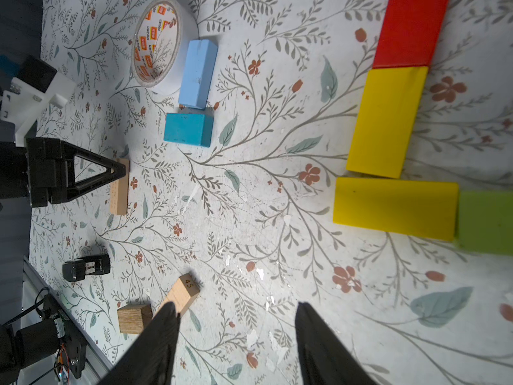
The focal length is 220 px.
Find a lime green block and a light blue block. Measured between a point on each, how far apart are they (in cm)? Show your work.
Lime green block: pixel (490, 232), depth: about 11.0 cm
Light blue block: pixel (201, 49), depth: about 21.9 cm
Offset in the image plane: about 22.4 cm
Depth offset = 21.9 - 11.0 = 10.9 cm
Straight-line distance = sqrt(offset in the image plane^2 + depth offset^2) = sqrt(22.4^2 + 10.9^2) = 24.9 cm
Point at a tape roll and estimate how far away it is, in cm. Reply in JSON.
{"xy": [167, 28], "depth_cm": 27.3}
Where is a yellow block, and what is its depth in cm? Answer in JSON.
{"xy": [393, 88], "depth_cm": 13.1}
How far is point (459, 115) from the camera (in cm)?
12.5
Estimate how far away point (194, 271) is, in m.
0.247
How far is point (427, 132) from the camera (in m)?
0.133
